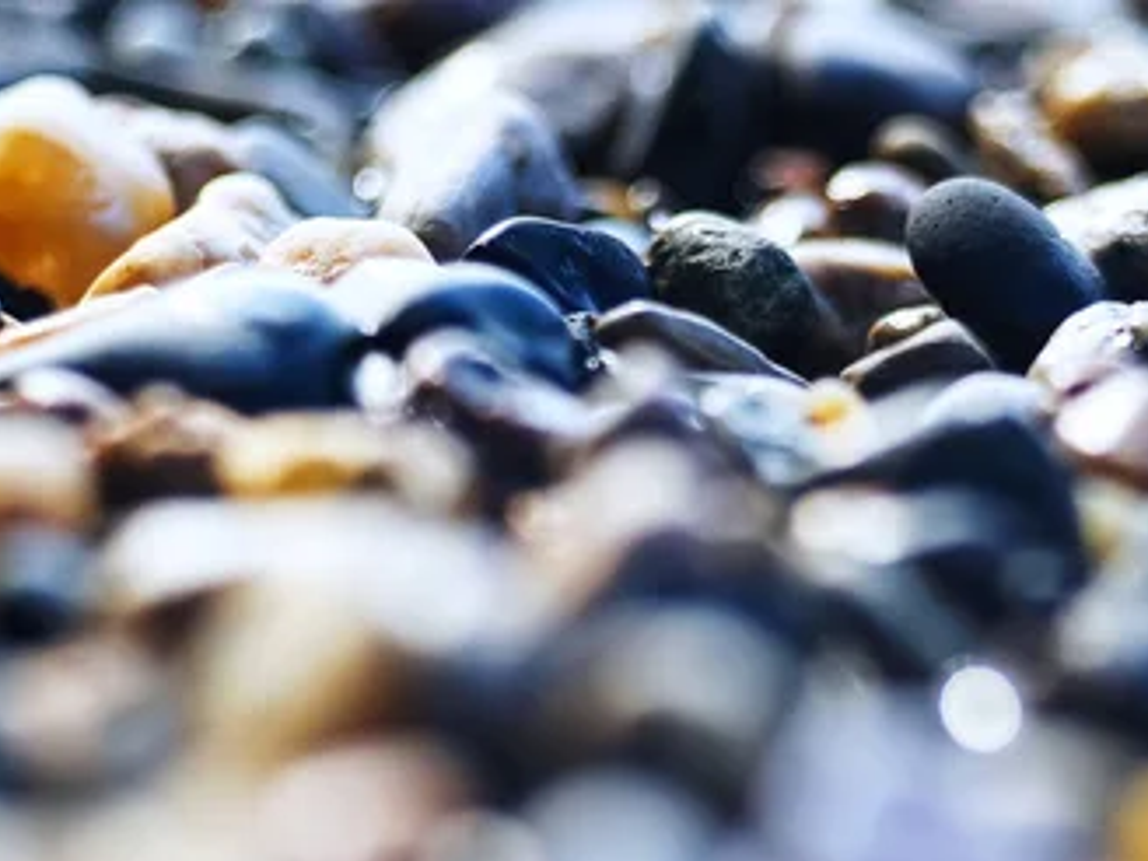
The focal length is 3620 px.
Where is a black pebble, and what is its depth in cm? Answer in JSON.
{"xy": [999, 267], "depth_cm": 35.3}
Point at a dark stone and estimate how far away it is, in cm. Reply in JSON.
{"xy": [204, 344], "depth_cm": 30.9}
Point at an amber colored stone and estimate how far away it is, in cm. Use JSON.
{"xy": [50, 187], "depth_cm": 37.2}
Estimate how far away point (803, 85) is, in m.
0.428
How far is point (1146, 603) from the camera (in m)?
0.277
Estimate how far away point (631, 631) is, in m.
0.265
